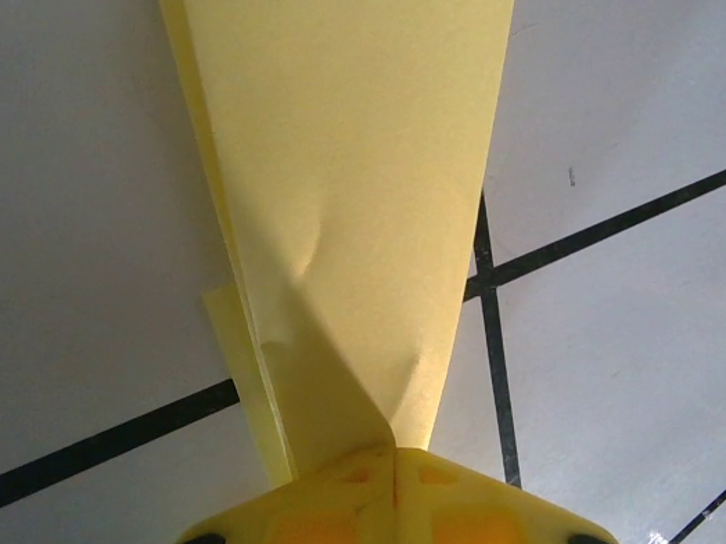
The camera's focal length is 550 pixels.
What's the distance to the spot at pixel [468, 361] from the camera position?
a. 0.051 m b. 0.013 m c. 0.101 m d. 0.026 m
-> c.
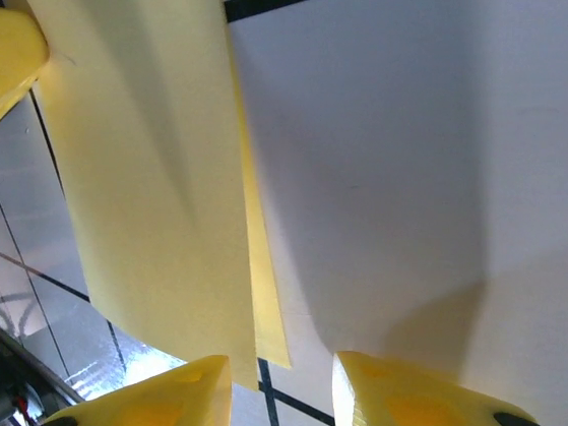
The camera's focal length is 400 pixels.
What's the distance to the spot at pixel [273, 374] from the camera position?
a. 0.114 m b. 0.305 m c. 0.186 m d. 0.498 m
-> a.
